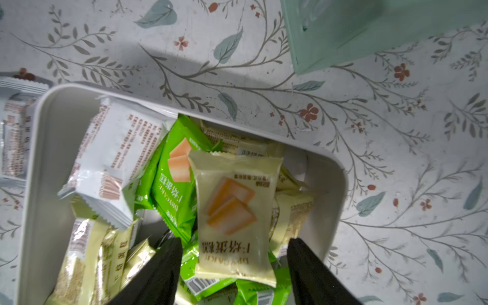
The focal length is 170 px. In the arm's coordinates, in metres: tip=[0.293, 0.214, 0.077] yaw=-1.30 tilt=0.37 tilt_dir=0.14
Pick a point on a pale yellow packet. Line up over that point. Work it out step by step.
Pale yellow packet: pixel (234, 211)
Going straight down, the gripper lands at: (237, 244)
Error right in the image ≈ -0.001 m
Error up in the image ≈ 0.018 m
Image right, in the arm's axes = (cos(yaw), sin(yaw)) = (cos(-1.30), sin(-1.30)) = (0.267, -0.964)
Image up, in the arm's axes = (-sin(yaw), cos(yaw)) = (0.964, 0.267)
Move = error right * image right + error up * image up = -0.001 * (0.267, -0.964) + 0.018 * (0.964, 0.267) = (0.017, 0.006) m
New position = tip + move = (0.293, 0.214) + (0.017, 0.006) = (0.310, 0.220) m
Distance to move = sqrt(0.017^2 + 0.006^2) = 0.018 m
Lined up before moving (within 0.02 m)? 0.018 < 0.02, so yes
